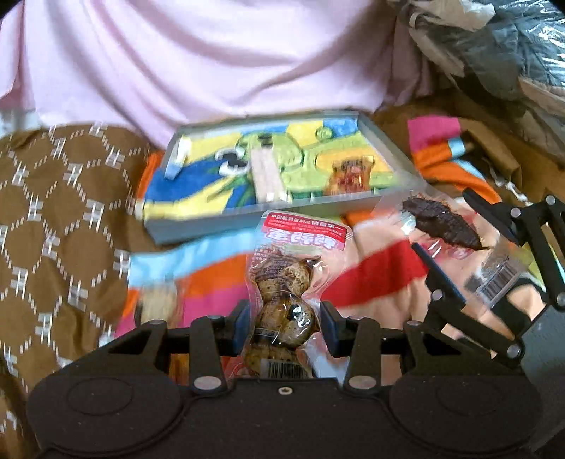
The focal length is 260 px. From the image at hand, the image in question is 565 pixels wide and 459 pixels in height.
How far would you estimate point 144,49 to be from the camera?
32.2 centimetres

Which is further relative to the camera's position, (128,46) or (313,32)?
(313,32)

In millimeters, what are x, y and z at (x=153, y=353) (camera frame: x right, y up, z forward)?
(-41, -34, 69)

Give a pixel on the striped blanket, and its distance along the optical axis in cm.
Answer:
(212, 279), 27.9 cm

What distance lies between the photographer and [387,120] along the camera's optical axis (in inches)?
16.19

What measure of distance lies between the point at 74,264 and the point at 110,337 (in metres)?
0.10

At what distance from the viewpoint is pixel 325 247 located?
0.17 metres

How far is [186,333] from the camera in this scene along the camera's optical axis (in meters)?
0.09

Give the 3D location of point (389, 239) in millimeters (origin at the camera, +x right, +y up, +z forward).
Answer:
(120, 5, 290)

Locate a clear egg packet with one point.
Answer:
(286, 299)

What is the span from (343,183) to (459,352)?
30.5 centimetres

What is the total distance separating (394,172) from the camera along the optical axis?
366 mm

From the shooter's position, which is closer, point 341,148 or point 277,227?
point 277,227

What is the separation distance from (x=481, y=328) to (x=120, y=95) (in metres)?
0.54

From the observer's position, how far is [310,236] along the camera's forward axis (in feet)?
0.58

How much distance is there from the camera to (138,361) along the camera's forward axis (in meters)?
0.06

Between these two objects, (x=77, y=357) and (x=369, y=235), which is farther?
(x=369, y=235)

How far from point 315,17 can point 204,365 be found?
1.860ft

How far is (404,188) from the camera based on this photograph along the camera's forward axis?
297mm
